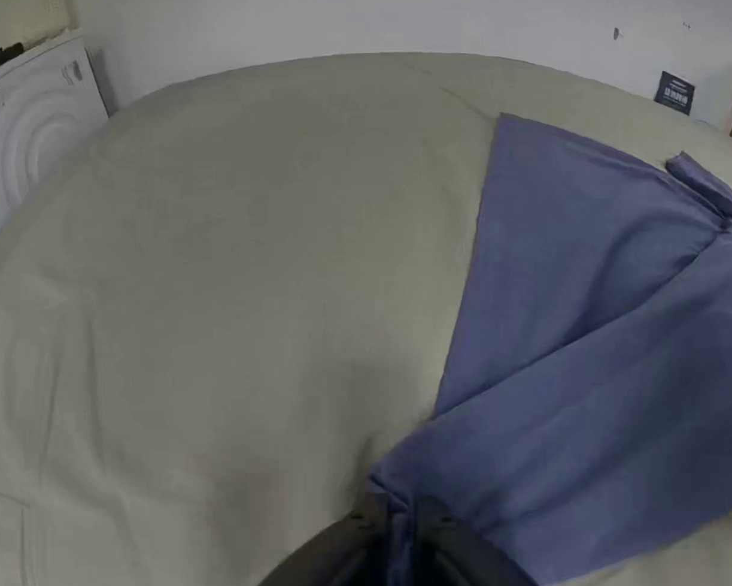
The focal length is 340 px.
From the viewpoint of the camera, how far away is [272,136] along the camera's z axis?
326 mm

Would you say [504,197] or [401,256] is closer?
[401,256]

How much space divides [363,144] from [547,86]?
0.491 metres

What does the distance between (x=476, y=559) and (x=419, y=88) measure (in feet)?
1.690

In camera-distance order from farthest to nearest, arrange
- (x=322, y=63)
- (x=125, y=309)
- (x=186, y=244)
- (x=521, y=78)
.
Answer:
(x=322, y=63)
(x=521, y=78)
(x=186, y=244)
(x=125, y=309)

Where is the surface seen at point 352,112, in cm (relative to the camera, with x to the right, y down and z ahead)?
(-2.0, -20.7, 35.9)

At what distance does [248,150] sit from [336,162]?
0.104 metres

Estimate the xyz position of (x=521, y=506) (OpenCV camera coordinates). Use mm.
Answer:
(65, 88, 112)

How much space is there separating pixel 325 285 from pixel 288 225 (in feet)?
0.201

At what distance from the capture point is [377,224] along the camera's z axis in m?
0.206

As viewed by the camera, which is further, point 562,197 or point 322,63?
point 322,63

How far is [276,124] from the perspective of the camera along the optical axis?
35.2cm

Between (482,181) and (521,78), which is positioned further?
(521,78)

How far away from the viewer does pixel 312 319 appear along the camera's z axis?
16.3 cm

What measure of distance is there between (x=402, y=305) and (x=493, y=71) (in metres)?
0.657

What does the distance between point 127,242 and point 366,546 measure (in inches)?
10.75

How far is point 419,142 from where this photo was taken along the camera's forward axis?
287mm

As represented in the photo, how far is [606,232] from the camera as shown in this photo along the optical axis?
200 mm

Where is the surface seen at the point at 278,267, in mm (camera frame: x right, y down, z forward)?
(-49, -15, 188)

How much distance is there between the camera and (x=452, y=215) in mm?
210

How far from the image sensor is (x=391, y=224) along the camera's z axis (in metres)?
0.205

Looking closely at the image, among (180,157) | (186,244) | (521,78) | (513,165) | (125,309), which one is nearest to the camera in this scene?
(125,309)

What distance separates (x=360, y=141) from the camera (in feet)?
0.971
